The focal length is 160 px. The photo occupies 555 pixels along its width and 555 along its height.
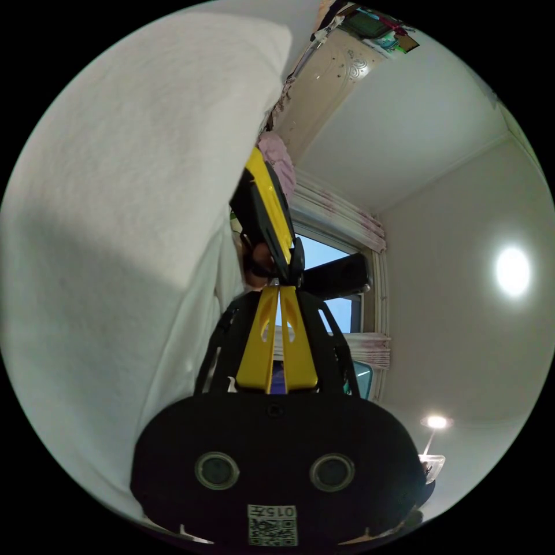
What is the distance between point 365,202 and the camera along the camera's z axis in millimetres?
3211

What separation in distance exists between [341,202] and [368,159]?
3.428ft

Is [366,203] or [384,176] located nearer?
[384,176]

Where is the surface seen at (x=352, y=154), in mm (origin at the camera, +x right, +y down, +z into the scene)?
(1356, -2379, 2241)

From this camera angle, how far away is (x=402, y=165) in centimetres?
204.0

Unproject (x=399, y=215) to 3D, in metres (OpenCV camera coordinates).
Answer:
(2.692, -1.530, 2.845)

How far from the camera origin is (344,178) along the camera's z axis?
110.29 inches

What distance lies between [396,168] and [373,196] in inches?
35.14

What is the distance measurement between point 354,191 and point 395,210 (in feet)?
3.61

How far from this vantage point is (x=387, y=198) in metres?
2.93

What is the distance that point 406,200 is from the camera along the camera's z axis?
2.66 m

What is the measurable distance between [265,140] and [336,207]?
6.913 ft

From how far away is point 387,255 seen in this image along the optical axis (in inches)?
123.56

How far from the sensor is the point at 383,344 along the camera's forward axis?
2707 mm

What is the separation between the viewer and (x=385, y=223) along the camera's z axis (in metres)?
3.26

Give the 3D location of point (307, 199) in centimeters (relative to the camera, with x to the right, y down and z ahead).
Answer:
(49.5, -146.4, 258.6)

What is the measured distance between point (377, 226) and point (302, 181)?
2016mm

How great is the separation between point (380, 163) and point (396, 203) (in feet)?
3.86

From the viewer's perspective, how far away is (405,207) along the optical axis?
268.6 cm
